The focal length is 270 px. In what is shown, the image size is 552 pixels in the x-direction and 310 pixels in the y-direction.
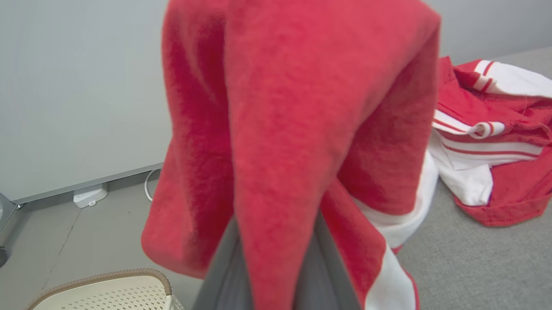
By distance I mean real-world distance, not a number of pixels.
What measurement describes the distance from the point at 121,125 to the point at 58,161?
23.0 centimetres

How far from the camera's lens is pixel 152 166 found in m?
0.81

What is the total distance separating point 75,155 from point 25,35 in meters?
0.33

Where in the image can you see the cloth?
[287, 90]

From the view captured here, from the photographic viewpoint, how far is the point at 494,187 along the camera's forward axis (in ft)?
0.72

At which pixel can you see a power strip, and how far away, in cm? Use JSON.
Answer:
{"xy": [89, 195], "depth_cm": 83.5}

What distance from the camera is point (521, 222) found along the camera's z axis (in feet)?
0.69

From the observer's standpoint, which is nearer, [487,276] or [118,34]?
[487,276]

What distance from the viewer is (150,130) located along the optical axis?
0.73m

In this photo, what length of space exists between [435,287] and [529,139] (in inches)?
5.99

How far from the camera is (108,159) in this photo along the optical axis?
0.77m

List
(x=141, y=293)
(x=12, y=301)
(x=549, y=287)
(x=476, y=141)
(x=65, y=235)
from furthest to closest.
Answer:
(x=65, y=235) → (x=12, y=301) → (x=141, y=293) → (x=476, y=141) → (x=549, y=287)

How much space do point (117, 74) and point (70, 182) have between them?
41.6 centimetres

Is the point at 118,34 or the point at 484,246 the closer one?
the point at 484,246

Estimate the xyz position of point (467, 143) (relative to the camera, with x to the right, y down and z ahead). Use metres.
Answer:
(0.173, -0.010, 0.231)

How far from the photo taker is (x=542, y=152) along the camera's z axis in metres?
0.22

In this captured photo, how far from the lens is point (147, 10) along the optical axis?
21.20 inches

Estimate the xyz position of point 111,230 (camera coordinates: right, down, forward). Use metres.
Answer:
(-0.473, 0.216, 0.756)

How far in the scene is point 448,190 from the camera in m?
0.25
